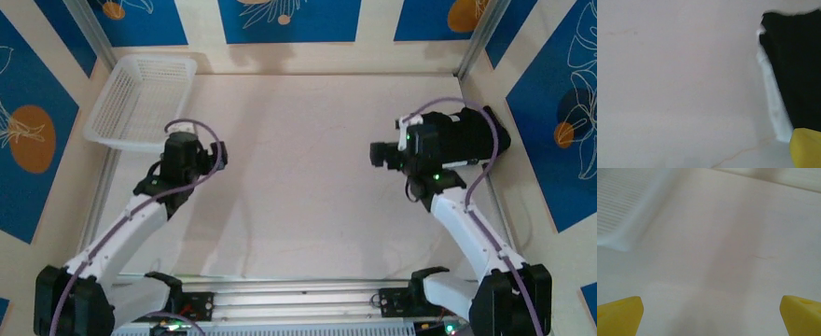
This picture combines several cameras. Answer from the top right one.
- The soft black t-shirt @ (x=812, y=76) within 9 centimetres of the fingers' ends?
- No
